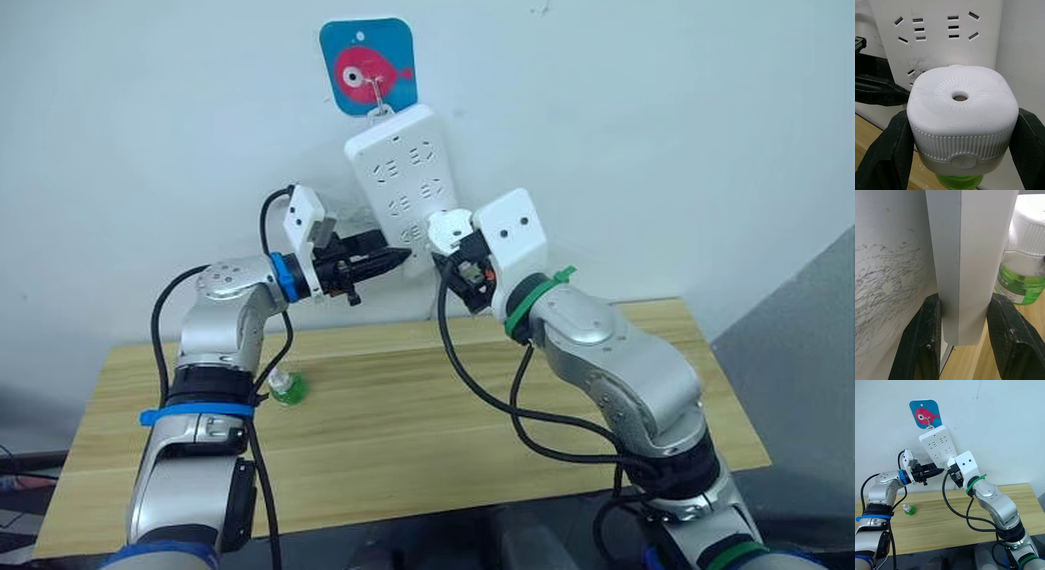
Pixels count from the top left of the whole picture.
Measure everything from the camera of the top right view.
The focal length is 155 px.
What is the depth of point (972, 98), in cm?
7.9
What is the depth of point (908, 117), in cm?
7.5
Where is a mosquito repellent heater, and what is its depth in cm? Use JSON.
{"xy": [962, 105], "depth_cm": 7.5}
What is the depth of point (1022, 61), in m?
0.141
